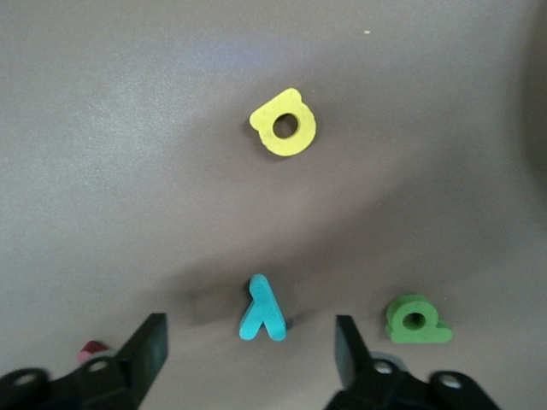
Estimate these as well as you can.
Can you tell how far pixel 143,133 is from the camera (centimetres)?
about 14.7 centimetres
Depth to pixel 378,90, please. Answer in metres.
about 0.146 metres
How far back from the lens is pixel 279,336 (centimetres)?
about 16.6 centimetres
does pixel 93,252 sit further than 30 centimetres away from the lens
no
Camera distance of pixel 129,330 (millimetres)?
about 170 millimetres
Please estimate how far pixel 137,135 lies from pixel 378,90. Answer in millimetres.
about 109 millimetres
